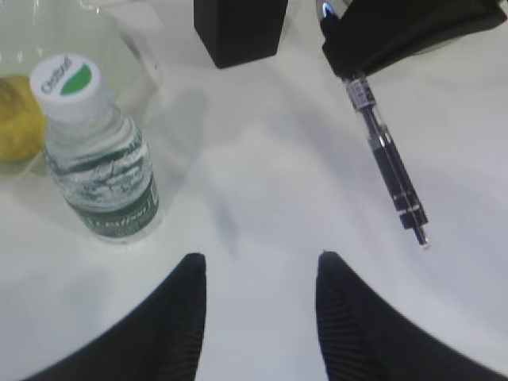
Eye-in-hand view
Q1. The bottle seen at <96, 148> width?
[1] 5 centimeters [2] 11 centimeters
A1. [1]

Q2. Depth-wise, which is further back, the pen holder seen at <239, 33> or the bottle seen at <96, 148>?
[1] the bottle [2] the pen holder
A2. [2]

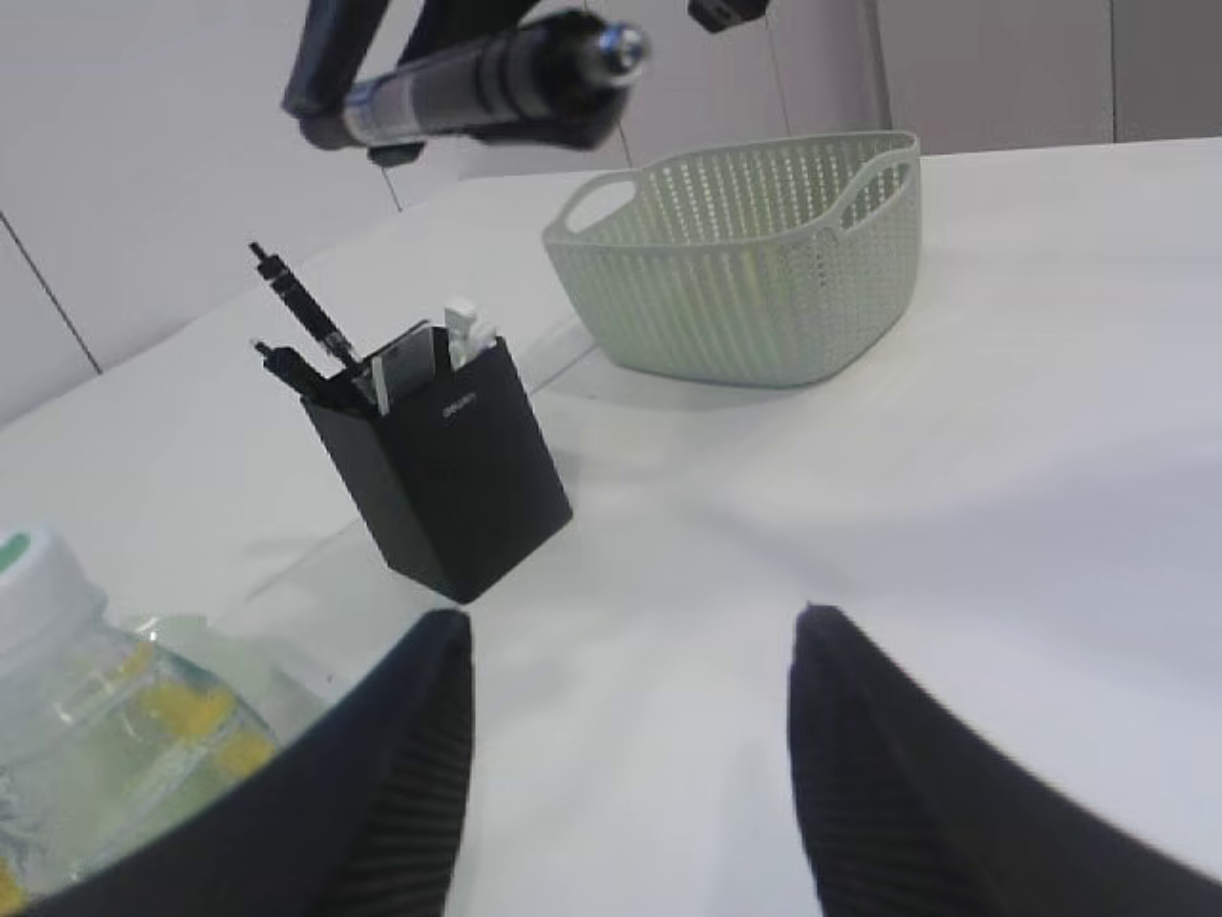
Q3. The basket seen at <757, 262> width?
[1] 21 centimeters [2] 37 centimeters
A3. [1]

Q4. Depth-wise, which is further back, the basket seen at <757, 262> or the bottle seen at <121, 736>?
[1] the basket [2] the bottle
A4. [1]

